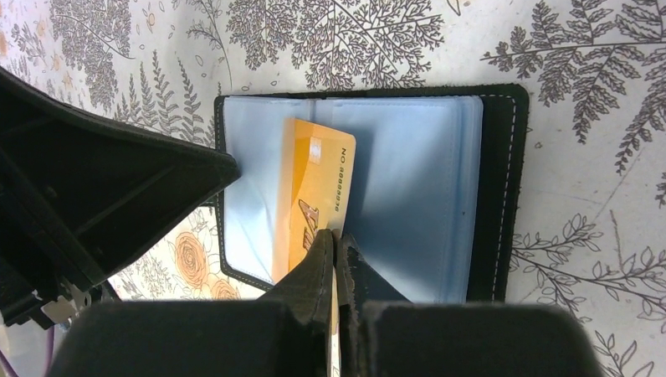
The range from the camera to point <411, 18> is 13.2 cm.
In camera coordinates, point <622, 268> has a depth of 10.3 cm.
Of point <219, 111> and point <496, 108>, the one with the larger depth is point <219, 111>.
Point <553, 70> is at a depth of 10.7 cm.
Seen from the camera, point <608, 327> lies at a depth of 10.6 cm.
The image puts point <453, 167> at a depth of 12.0 cm.
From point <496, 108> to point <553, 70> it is 1.9 cm.
